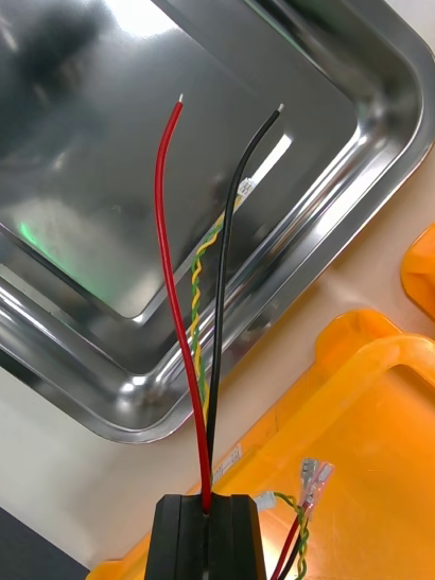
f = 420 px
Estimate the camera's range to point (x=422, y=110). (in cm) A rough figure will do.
The camera is 19 cm from point (x=422, y=110).
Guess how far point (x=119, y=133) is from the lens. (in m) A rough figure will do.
Somewhere near 0.23 m.
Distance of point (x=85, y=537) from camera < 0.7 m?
Yes
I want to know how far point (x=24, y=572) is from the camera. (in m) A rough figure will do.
1.05 m or so.
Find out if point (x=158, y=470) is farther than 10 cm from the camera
Yes
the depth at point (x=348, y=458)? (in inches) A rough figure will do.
Point (x=348, y=458) sits about 11 in away.
